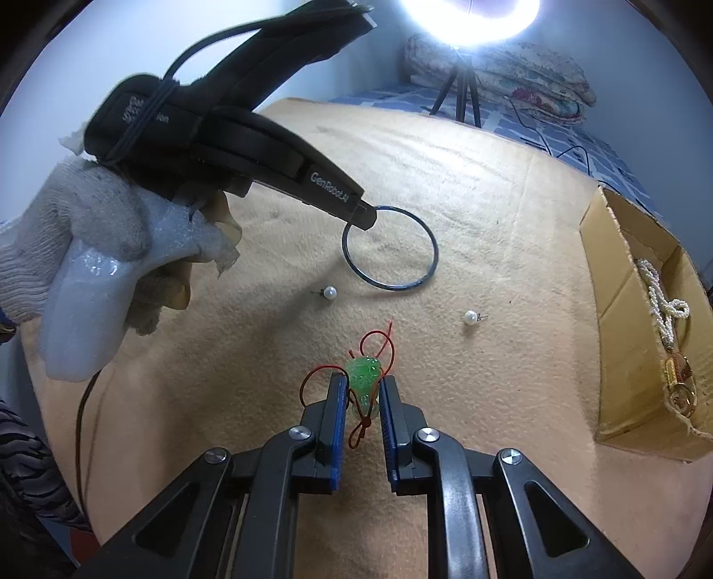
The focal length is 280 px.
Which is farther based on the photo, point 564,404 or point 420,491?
point 564,404

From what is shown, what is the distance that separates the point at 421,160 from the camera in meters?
0.307

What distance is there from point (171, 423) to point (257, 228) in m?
0.178

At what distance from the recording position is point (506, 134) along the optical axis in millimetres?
462

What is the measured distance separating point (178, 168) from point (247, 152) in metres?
0.026

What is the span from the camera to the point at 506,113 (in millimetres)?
614

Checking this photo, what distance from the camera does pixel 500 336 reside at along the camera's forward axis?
161 millimetres

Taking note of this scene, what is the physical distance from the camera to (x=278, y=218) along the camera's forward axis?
0.779ft

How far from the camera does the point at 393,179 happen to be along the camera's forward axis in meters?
0.276

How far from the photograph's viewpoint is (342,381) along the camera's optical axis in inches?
4.39

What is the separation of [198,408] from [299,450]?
107 millimetres

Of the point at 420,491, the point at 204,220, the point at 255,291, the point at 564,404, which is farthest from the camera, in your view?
the point at 255,291

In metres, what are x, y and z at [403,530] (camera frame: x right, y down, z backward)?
(0.022, 0.108, -0.101)

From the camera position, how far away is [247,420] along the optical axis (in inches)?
5.38

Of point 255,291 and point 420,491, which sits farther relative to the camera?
point 255,291

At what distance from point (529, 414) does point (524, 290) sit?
0.096 m

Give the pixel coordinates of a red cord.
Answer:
(374, 342)

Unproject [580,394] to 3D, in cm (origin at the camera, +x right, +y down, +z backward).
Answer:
(14.8, 5.6, -13.2)
